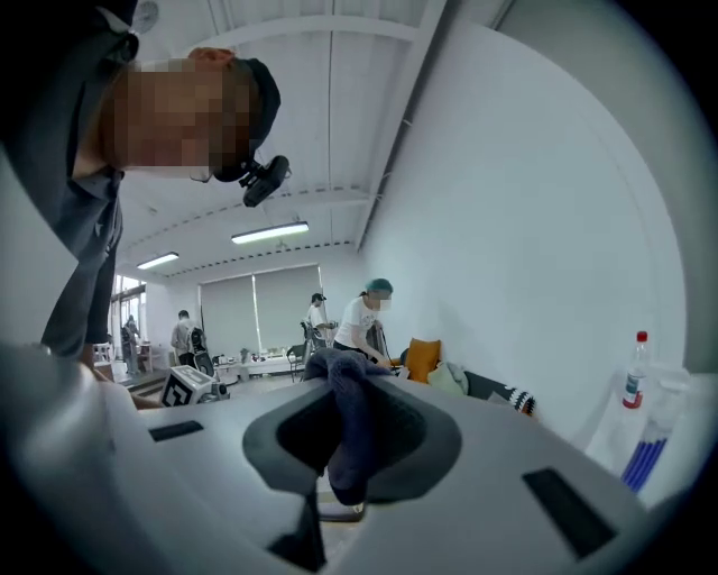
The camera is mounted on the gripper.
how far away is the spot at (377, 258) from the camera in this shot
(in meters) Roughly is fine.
2.76 meters

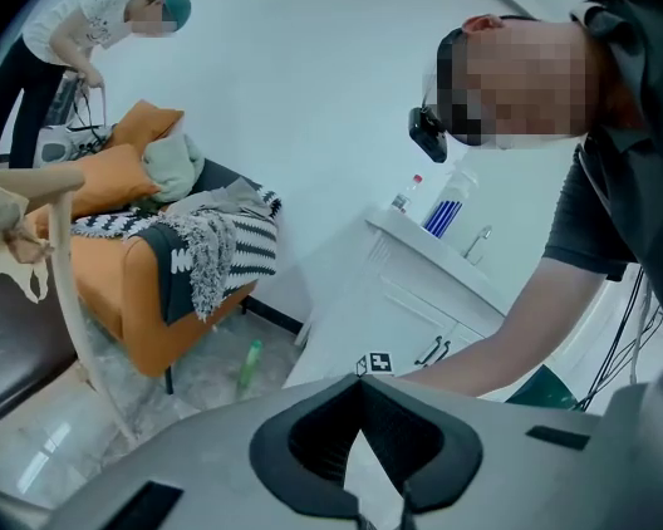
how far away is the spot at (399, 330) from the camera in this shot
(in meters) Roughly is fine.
0.48 meters

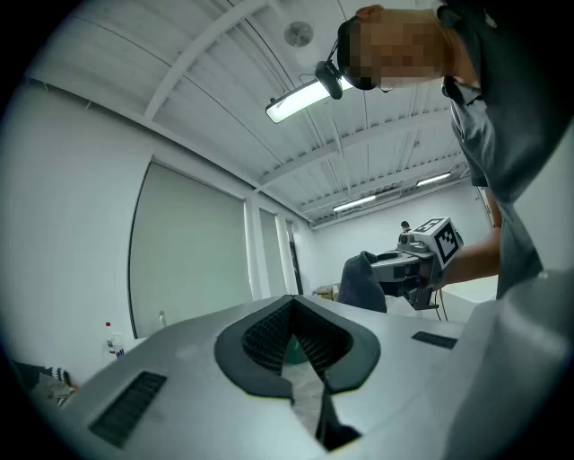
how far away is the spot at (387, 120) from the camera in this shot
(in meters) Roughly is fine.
1.41 meters

